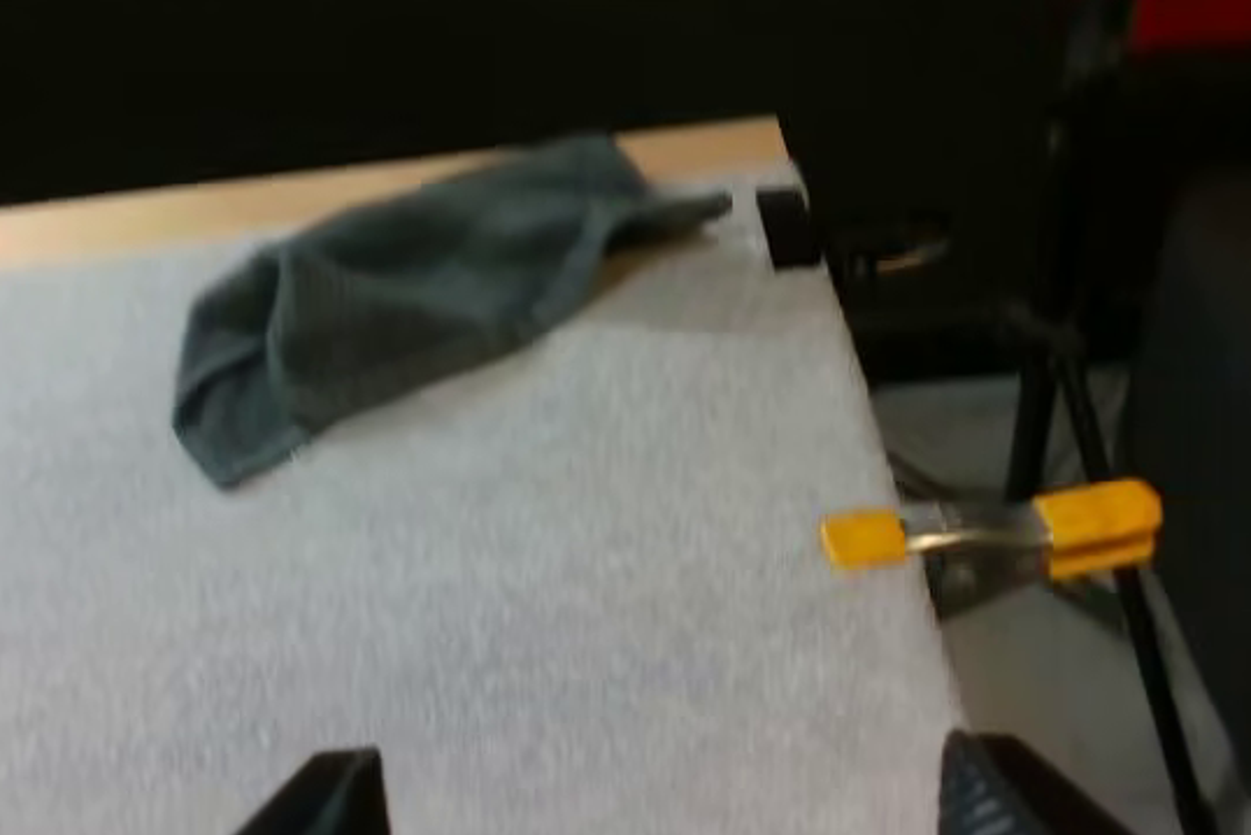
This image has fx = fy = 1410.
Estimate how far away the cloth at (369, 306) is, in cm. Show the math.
Physical size ≈ 26.1 cm
Opposite edges: (177, 400), (639, 176)
Size in the image = √((639 − 177)² + (400 − 176)²) = 513 px
Distance from the camera = focal length × physical size / size in the image = 1410 × 26.1 / 513 = 71.7 cm
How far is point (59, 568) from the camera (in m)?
0.64
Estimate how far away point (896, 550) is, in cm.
60.7
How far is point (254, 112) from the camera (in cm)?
118.6
